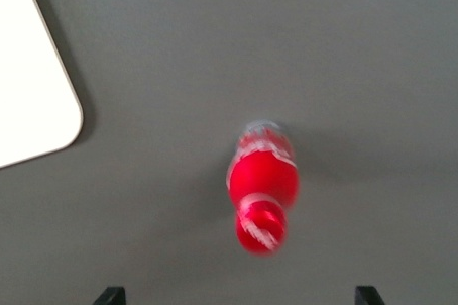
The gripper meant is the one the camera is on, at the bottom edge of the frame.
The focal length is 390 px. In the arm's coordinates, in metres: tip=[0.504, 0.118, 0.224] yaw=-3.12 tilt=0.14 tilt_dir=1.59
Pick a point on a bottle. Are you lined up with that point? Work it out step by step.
Bottle: at (261, 174)
Spot straight below the gripper: (243, 229)
Gap right in the image ≈ 0.010 m
Gap up in the image ≈ 0.018 m
Image right, in the arm's axes = (cos(yaw), sin(yaw)) = (cos(-3.12), sin(-3.12)) = (-1.000, -0.022)
Image up, in the arm's axes = (-sin(yaw), cos(yaw)) = (0.022, -1.000)
Move = gap right * image right + gap up * image up = 0.010 * (-1.000, -0.022) + 0.018 * (0.022, -1.000) = (-0.010, -0.018) m
Goal = tip + move = (0.504, 0.118) + (-0.010, -0.018) = (0.494, 0.100) m
Length of the move = sqrt((-0.010)^2 + (-0.018)^2) = 0.021 m
Lined up (within 0.02 m)? 0.021 >= 0.02, so no
